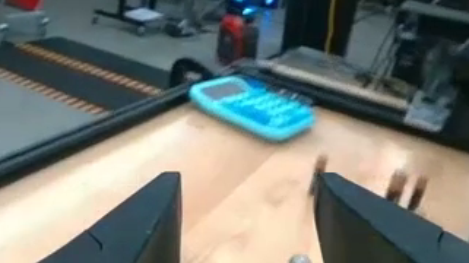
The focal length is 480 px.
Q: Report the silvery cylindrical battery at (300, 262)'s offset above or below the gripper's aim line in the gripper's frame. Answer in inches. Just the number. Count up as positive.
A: -5.5
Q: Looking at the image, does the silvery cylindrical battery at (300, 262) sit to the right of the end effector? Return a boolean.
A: True
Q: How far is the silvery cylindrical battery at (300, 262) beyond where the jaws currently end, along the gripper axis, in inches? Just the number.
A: 6.3
